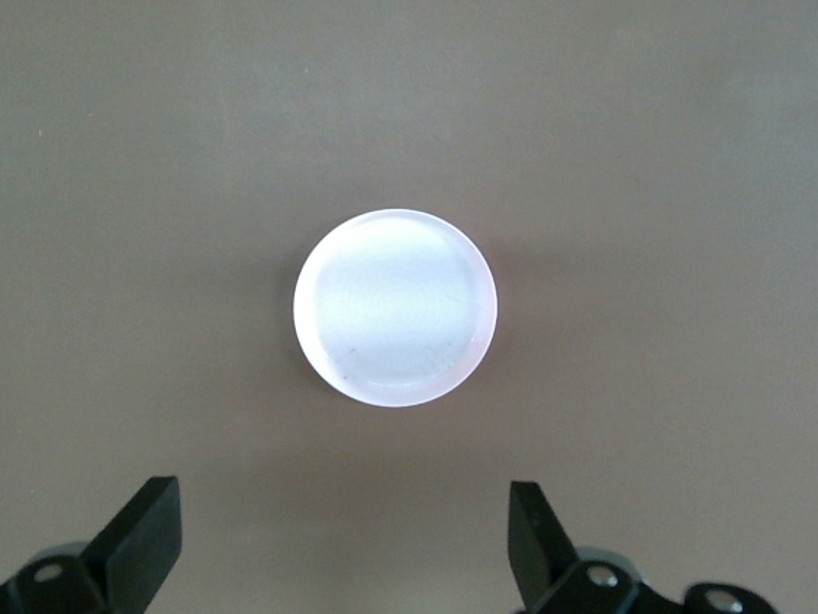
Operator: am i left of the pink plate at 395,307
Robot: yes
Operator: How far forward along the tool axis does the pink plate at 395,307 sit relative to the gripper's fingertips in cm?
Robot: 36.4 cm
